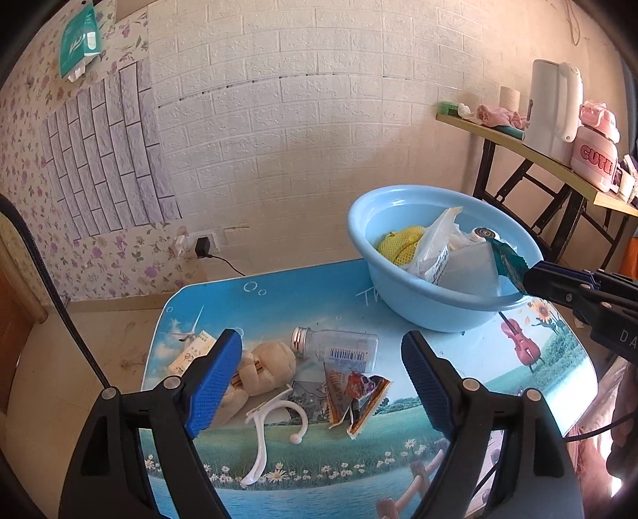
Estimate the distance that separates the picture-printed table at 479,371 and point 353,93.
Looks like 72.0 centimeters.
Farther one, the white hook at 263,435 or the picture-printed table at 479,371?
the picture-printed table
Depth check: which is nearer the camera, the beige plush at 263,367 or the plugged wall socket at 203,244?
I'd say the beige plush.
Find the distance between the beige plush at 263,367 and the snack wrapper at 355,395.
I'd say 7.9 centimeters.
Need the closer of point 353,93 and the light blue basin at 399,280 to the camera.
Going with the light blue basin at 399,280.
